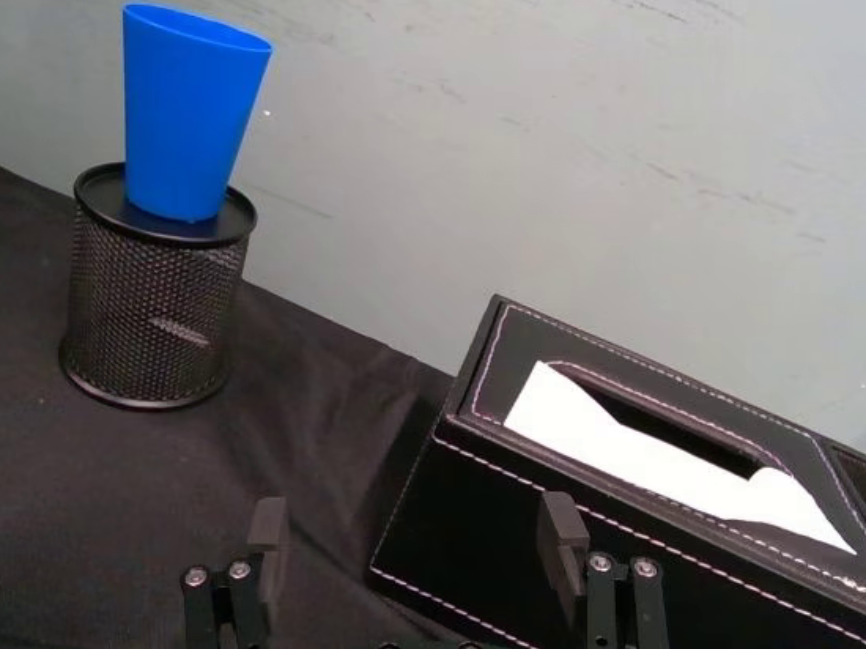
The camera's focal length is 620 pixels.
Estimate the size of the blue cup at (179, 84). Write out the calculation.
True size ~ 9.3 cm
Edges: (139, 206), (201, 18)
Size in the image = sqrt((201 - 139)**2 + (206 - 18)**2) = 198 px
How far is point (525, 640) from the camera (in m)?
0.242
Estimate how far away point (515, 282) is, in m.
0.698
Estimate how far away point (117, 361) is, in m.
0.295
